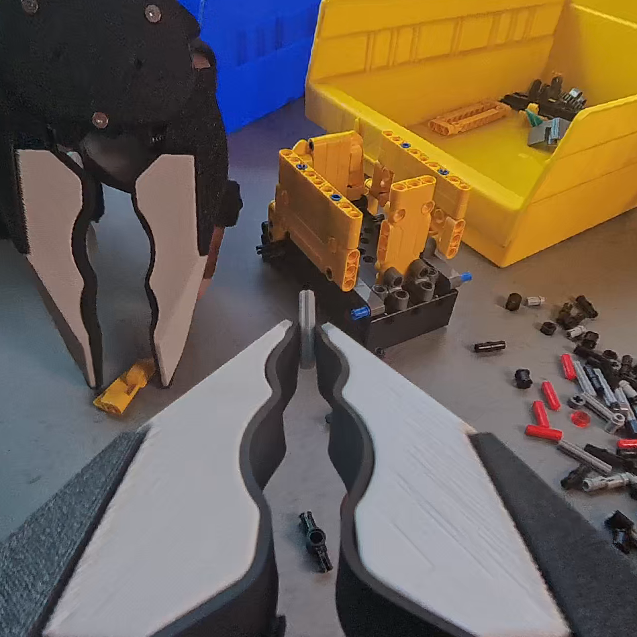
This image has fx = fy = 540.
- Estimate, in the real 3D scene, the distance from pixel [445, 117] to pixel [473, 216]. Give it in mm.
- 197 mm.
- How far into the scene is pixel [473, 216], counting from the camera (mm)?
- 332 mm.
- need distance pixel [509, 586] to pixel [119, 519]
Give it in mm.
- 54 mm.
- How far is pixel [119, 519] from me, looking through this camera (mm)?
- 75 mm.
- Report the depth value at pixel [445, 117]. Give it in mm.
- 493 mm.
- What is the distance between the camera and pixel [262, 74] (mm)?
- 462 mm.
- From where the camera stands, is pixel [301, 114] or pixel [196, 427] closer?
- Pixel [196, 427].
